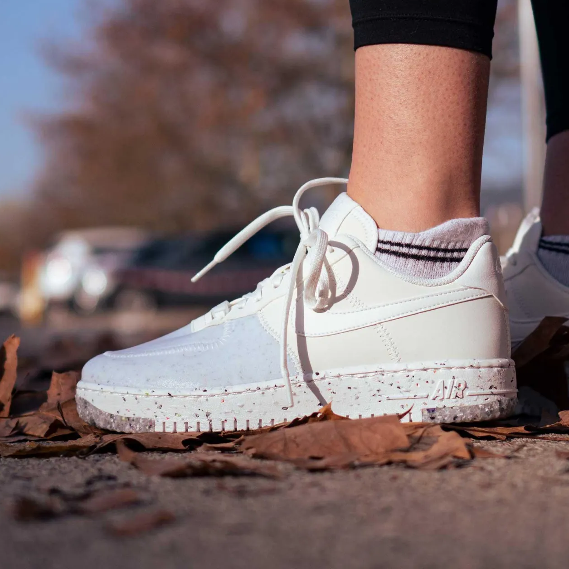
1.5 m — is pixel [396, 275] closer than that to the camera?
yes
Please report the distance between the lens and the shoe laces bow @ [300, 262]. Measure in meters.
0.770 m
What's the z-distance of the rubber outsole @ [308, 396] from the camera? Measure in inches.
30.1 in
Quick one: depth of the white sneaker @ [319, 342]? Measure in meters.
0.766 m
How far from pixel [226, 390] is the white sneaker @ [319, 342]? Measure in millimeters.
66 mm
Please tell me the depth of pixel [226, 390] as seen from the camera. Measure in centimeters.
76.6 cm
